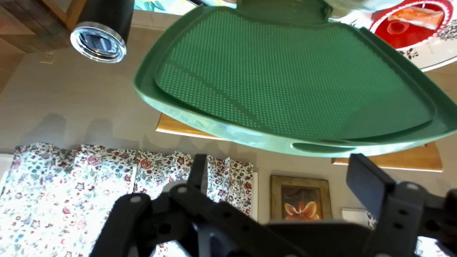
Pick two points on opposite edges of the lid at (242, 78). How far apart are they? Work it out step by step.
Real size ≈ 27.3 cm
Opposite edges: (134, 78), (429, 78)
Apparent size = 429 − 134 = 295 px
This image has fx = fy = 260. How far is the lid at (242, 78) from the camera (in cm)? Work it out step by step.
Distance = focal length × real size / apparent size = 260 × 27.3 / 295 = 24.1 cm
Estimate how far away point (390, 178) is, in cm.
12.7
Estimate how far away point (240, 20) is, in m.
0.294
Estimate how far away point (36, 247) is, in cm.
107.0
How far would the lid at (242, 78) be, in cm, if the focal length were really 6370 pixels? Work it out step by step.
Distance = focal length × real size / apparent size = 6370 × 27.3 / 295 = 589.5 cm
